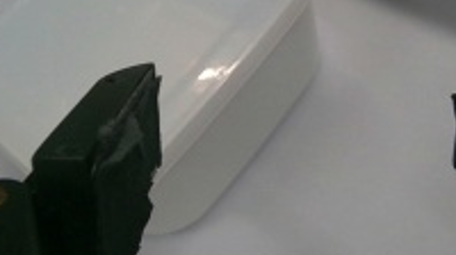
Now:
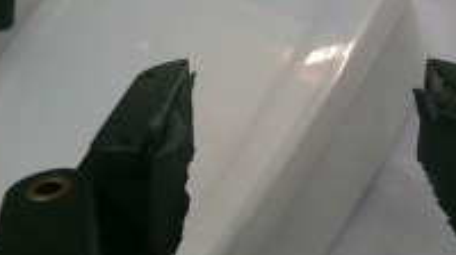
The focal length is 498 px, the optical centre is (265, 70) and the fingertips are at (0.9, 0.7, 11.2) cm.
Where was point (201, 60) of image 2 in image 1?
[149, 39]
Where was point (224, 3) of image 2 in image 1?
out of view
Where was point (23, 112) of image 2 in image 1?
[8, 51]
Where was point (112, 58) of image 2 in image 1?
[83, 25]
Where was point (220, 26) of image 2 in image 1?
[168, 15]
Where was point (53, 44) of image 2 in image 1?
[35, 6]
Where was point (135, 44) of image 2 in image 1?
[101, 18]
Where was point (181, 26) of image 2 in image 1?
[138, 10]
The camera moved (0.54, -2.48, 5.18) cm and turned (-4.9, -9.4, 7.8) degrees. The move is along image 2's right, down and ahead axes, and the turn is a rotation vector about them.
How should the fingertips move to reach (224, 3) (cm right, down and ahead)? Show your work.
Same point in image 1: out of view, so can't triangulate
Estimated depth ~ 12.9 cm
Right of the camera = (x - centre x) * depth / focal length = (224 - 265) * 12.9 / 498 = -1.1 cm
Down from the camera = (y - centre y) * depth / focal length = (3 - 70) * 12.9 / 498 = -1.7 cm
Offset = (right, down, depth) - fingertips = (-1.1, -1.7, 12.9) - (0.9, 0.7, 11.2) = (-2.0, -2.4, 1.7) cm
If I closed now, would that point be between the fingertips? no
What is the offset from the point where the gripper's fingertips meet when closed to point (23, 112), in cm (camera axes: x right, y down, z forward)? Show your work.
Same point in image 1: (8, 51)
Lens distortion: small
Corrected for the turn = (8, 51) rotated by (4.9, 9.4, -7.8) degrees = (100, 38)
Parallax in x = 100 - 23 = 77 px
Pixels from centre = 100 - 265 = -165 px
Depth = (focal length * move right - pixels from centre * move ahead) / parallax = (498 * 0.54 - (-165) * 5.18) / 77 = (268.92 - (-854.7)) / 77 = 1123.62 / 77 = 14.6 cm
Right of the camera = (x - centre x) * depth / focal length = (23 - 265) * 14.6 / 498 = -7.1 cm
Down from the camera = (y - centre y) * depth / focal length = (112 - 70) * 14.6 / 498 = 1.2 cm
Offset = (right, down, depth) - fingertips = (-7.1, 1.2, 14.6) - (0.9, 0.7, 11.2) = (-8.0, 0.5, 3.4) cm
If I closed now, would that point be between the fingertips? no
